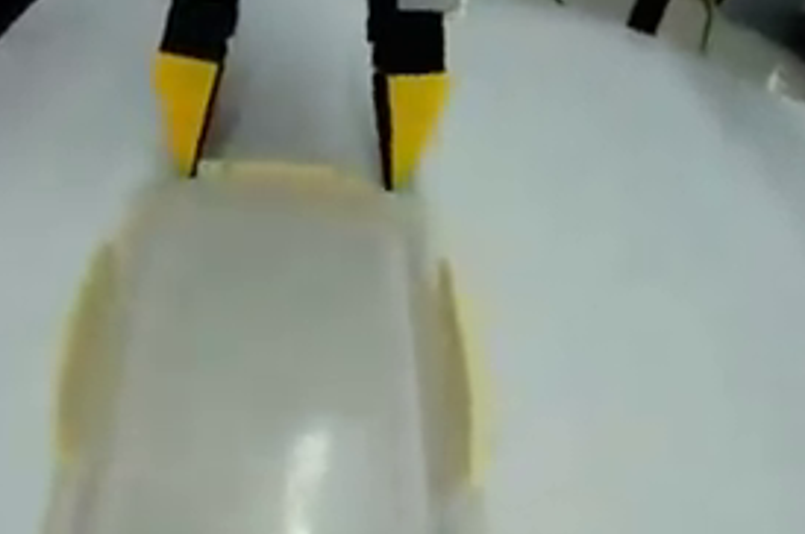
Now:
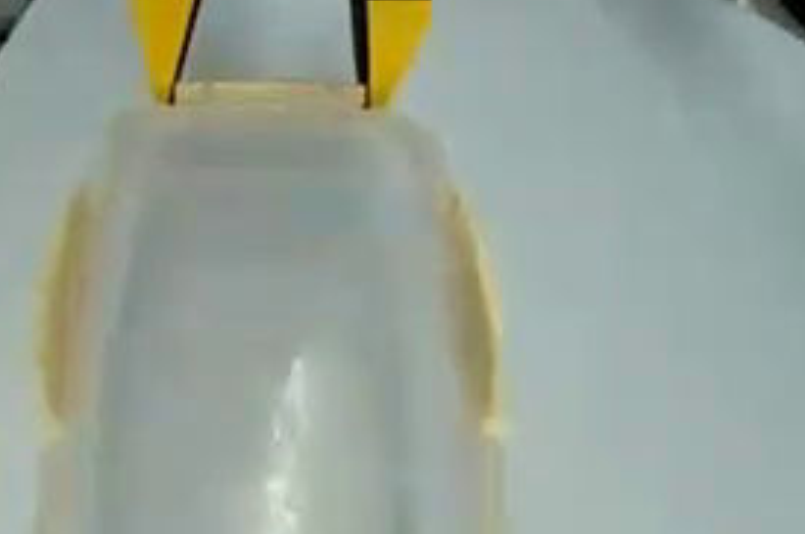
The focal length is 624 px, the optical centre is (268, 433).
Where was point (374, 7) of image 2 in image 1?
moved
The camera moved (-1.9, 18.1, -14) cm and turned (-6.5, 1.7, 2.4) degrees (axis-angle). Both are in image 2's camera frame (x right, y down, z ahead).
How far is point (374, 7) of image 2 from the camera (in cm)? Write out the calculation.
In image 1: it moved, so can't triangulate
Depth by eye: about 15.2 cm
